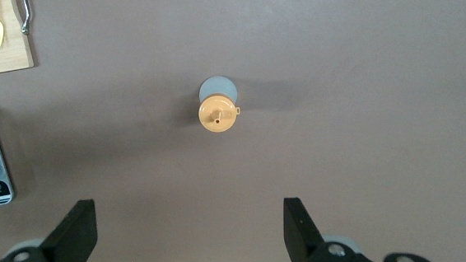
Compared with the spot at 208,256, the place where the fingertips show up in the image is higher.
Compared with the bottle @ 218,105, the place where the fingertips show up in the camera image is lower.
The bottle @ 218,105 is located 283 millimeters from the end effector's fingertips.
